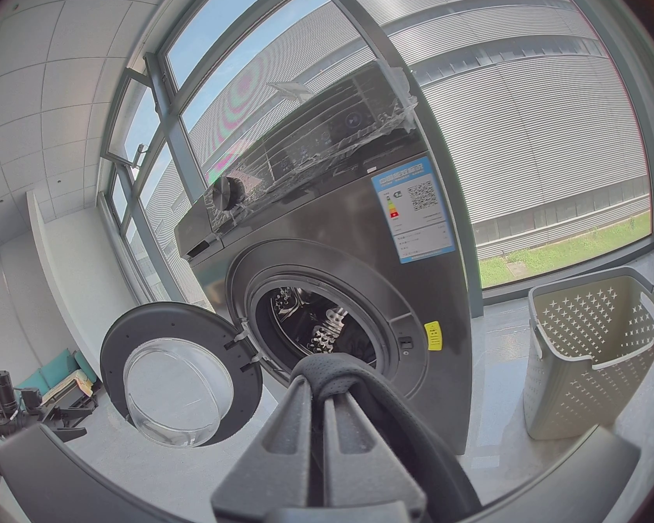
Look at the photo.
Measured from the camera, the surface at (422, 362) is 11.5 inches away.
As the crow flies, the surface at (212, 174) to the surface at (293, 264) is 57.6 inches.
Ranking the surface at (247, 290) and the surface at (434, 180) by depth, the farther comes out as the surface at (247, 290).
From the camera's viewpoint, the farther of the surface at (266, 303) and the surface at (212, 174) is the surface at (212, 174).
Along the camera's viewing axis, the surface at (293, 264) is 13.2 inches out.
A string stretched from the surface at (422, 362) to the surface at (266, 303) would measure 14.5 inches.
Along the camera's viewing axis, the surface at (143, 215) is 78.3 inches out.
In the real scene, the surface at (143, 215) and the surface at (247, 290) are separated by 110.1 inches, point to point.
